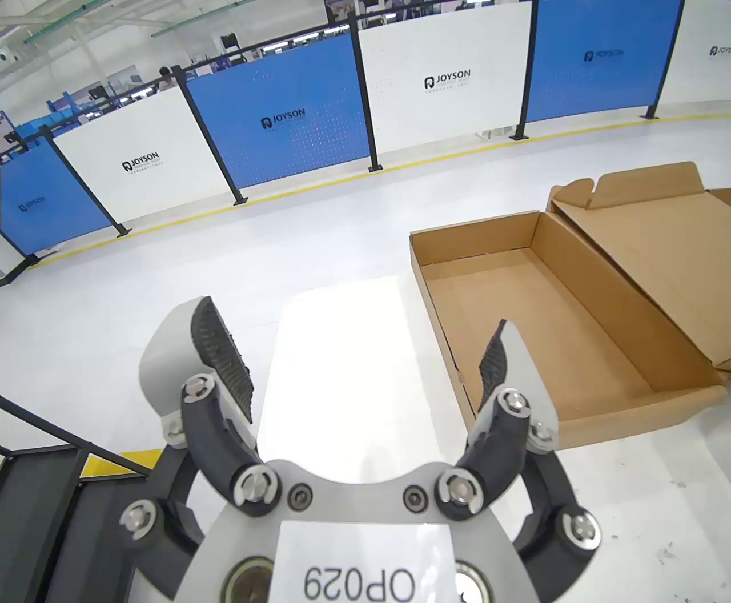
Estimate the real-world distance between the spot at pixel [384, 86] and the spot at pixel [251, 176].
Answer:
1.33 meters.
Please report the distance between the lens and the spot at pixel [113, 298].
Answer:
1.88 meters.
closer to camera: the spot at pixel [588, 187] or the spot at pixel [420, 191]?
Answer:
The spot at pixel [588, 187].
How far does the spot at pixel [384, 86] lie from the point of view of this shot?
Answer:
2.07 meters.
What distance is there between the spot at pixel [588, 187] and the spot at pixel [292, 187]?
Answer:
2.49 meters.
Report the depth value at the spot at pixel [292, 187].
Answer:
2.53 meters.
